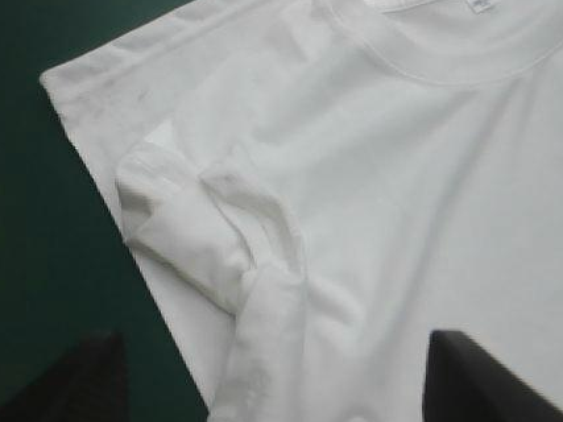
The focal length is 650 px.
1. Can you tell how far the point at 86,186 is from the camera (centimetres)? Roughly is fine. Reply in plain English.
Around 38cm.
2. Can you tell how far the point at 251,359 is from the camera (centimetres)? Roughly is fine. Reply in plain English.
Around 33cm.
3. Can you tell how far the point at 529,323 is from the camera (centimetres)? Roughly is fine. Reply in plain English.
Around 36cm.
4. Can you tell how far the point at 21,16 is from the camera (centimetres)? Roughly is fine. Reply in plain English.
Around 40cm.
